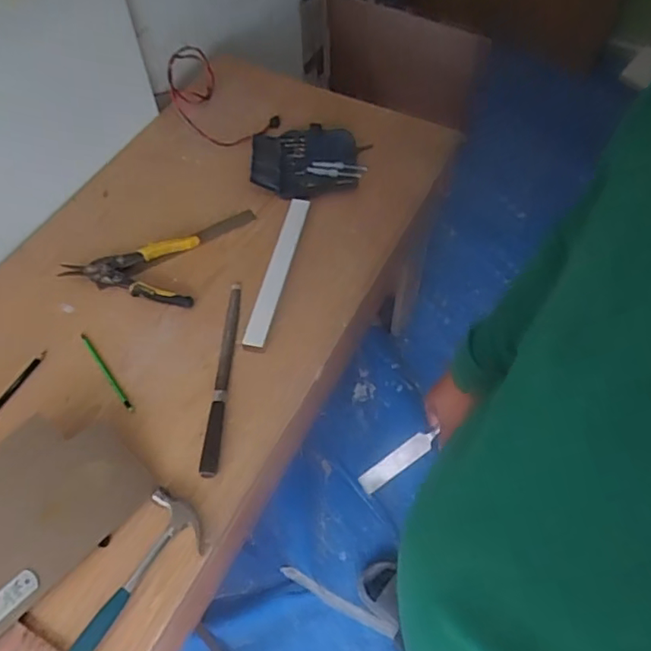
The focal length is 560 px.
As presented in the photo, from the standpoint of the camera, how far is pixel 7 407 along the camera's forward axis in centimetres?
82.8

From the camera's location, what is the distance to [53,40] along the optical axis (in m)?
0.887

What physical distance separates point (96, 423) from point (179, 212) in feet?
1.538

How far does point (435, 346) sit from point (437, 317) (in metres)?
0.082

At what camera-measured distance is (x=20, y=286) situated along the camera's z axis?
3.018 feet

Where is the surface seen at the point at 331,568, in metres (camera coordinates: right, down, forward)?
(0.013, 0.545, 1.269)

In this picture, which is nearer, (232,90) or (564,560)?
(564,560)

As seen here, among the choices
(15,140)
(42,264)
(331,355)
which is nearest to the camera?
(331,355)

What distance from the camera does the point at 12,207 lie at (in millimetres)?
1206

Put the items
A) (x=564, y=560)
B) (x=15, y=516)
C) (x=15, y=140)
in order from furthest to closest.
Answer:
(x=15, y=140), (x=15, y=516), (x=564, y=560)

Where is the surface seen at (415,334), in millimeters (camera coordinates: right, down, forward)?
(250, 25, 1570)

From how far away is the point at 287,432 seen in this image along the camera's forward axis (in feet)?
2.704

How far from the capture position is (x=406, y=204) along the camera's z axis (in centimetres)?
102.5

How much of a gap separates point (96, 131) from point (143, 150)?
19.3 cm

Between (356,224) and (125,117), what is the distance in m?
0.582

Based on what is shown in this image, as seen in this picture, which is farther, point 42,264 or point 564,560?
point 42,264

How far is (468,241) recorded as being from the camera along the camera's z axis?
5.444 feet

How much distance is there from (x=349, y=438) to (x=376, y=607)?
39.4 centimetres

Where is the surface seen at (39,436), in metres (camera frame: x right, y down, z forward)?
(-0.381, 0.148, 0.740)

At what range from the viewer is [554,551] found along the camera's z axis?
0.253m

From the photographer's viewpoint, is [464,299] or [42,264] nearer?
[42,264]

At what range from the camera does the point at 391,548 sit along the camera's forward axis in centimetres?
129.4

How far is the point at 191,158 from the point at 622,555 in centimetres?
102.6
